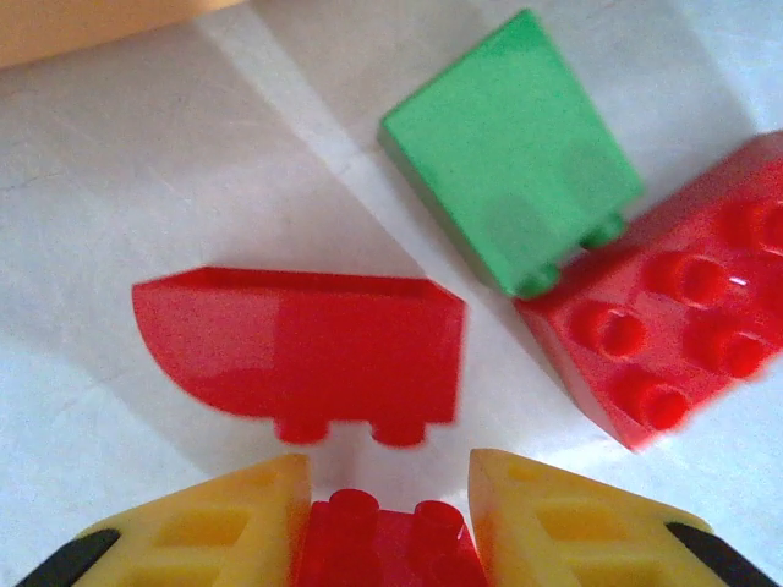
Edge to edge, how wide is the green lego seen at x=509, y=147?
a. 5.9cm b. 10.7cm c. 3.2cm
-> c
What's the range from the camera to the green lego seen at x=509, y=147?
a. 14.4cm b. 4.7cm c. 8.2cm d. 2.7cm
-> c
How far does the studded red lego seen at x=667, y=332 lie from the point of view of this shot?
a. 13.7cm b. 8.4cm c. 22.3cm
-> b
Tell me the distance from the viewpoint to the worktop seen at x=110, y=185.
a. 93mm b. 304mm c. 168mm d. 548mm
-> a
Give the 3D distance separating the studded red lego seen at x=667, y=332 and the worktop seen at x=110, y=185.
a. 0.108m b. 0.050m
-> a
